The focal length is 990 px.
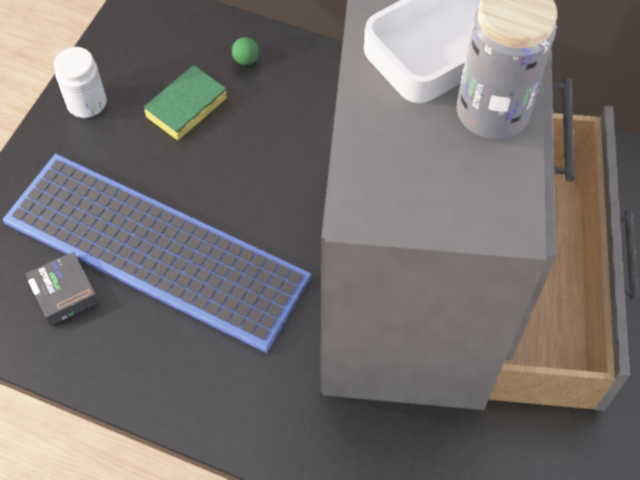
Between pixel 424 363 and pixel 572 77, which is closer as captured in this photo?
pixel 424 363

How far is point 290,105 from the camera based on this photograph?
1.541 m

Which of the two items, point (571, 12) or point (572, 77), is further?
point (572, 77)

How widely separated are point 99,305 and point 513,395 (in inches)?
22.52

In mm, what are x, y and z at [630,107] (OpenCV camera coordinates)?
(574, -245, 1833)

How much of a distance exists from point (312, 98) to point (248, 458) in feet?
1.904

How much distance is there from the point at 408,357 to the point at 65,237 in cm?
53.9

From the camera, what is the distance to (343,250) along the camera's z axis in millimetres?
961

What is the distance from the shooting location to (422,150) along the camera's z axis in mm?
1002

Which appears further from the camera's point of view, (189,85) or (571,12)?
(571,12)

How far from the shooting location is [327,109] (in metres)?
1.537

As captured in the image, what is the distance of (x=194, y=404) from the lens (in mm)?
1298

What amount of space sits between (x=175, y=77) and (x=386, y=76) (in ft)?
1.993

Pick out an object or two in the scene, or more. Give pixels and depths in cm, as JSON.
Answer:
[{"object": "tray", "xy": [421, 45], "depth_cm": 106.7}, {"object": "box", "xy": [62, 288], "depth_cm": 135.1}]

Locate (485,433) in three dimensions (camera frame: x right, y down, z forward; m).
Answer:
(0.214, 0.250, 1.279)

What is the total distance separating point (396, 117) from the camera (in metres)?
1.023

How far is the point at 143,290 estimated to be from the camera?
4.501ft

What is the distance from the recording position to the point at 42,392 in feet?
4.284
